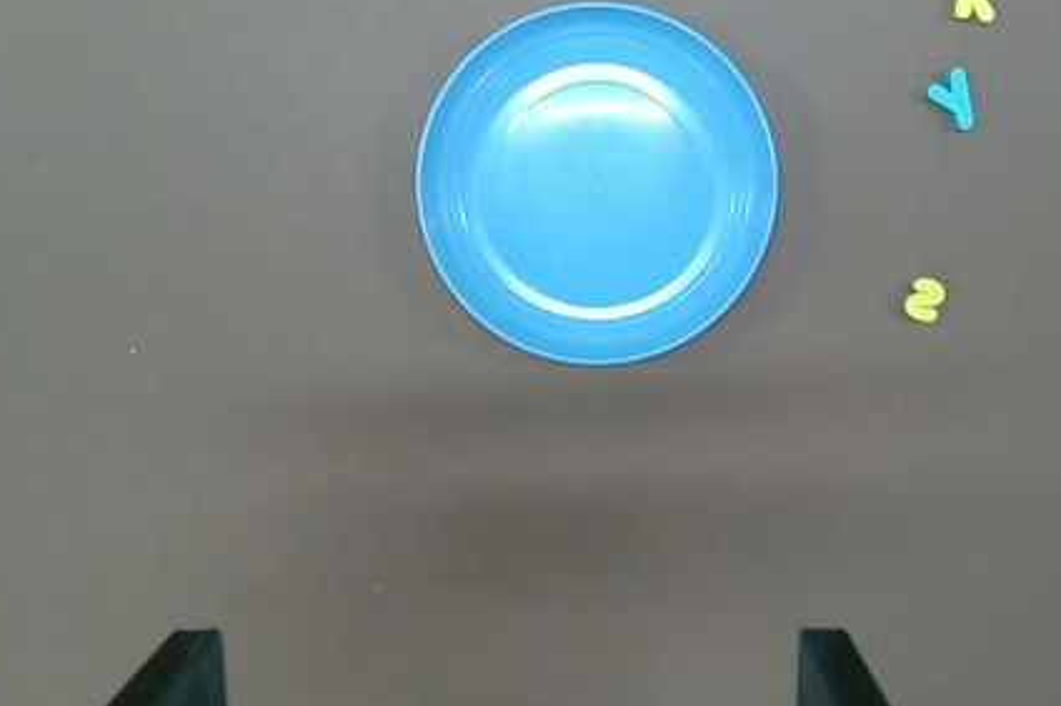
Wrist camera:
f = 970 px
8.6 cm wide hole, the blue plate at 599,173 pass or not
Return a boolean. false
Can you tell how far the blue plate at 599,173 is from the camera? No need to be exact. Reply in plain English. Looks like 55 cm.
